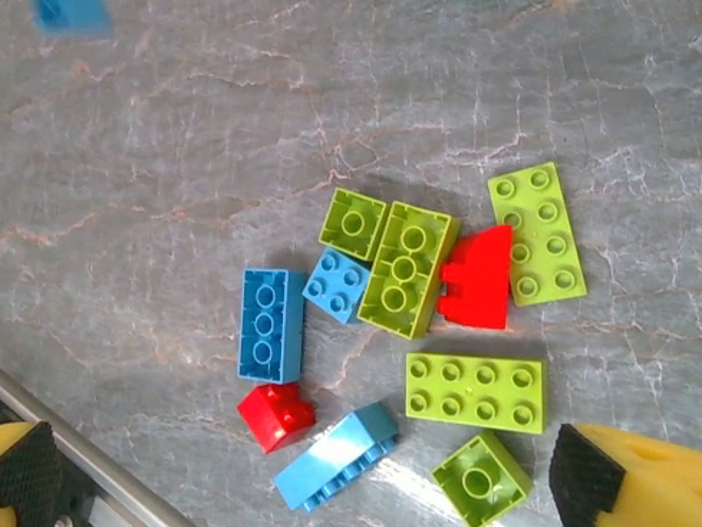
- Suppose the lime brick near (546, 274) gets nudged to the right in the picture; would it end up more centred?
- No.
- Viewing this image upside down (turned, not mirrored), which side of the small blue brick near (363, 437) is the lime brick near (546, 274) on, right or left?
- Left.
